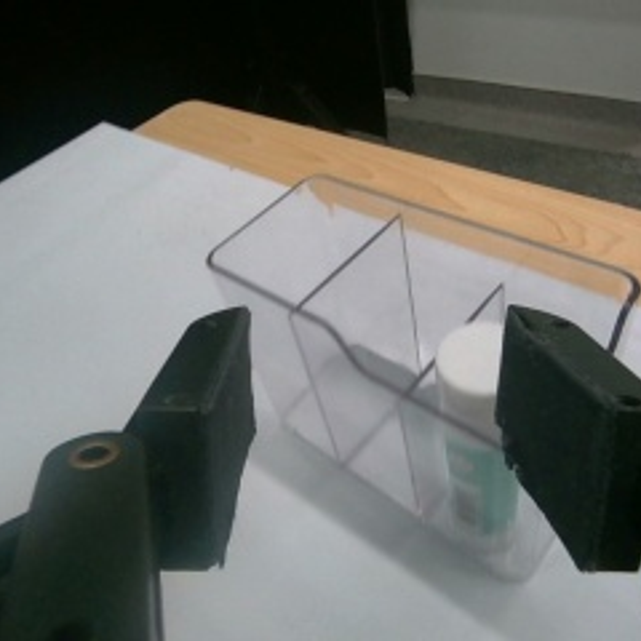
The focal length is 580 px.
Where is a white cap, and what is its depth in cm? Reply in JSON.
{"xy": [468, 353], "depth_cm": 15.6}
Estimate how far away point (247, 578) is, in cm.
22.5
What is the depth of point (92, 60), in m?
1.08
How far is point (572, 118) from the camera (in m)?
1.56
